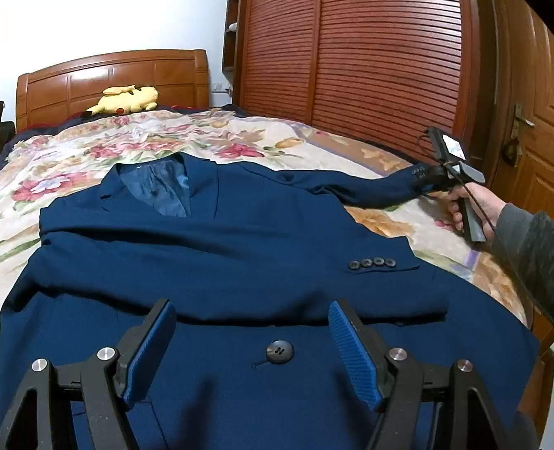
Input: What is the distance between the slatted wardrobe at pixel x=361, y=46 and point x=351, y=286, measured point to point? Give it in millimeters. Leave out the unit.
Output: 949
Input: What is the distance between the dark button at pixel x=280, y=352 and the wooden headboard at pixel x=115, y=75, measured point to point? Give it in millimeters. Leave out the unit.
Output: 1806
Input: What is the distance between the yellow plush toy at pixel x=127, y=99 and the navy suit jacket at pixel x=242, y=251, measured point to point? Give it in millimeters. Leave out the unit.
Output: 1444
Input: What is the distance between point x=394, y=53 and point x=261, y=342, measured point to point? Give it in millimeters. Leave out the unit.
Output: 939
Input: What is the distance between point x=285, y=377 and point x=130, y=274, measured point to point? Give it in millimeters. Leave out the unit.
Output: 153
